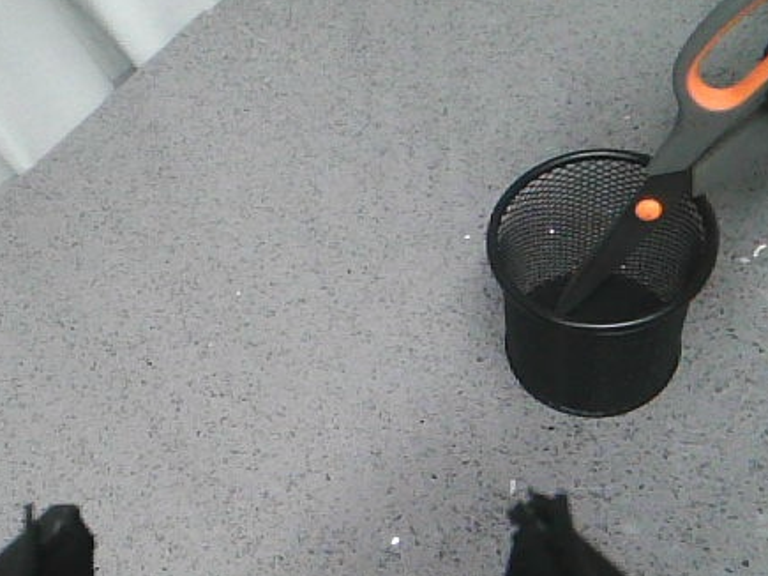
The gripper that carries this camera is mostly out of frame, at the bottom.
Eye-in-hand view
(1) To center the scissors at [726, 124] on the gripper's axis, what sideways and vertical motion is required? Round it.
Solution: Go 15 centimetres right and 3 centimetres up.
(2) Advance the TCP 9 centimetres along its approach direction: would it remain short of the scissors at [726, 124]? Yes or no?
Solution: Yes.
